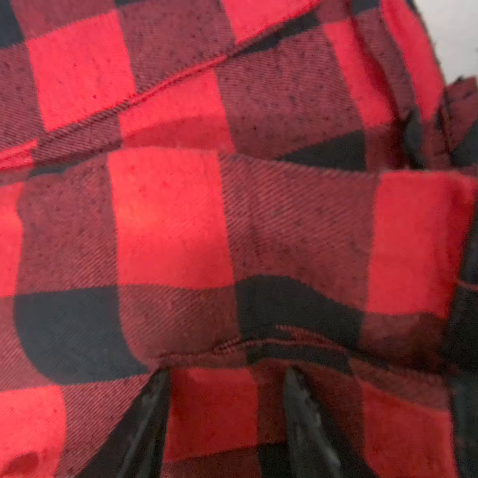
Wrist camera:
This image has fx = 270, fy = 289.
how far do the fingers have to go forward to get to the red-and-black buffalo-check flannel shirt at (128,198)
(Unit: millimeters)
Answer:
About 25 millimeters.
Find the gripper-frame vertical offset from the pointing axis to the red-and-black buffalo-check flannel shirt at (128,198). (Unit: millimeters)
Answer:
57 millimeters up.
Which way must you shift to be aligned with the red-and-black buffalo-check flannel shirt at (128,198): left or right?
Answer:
Left!
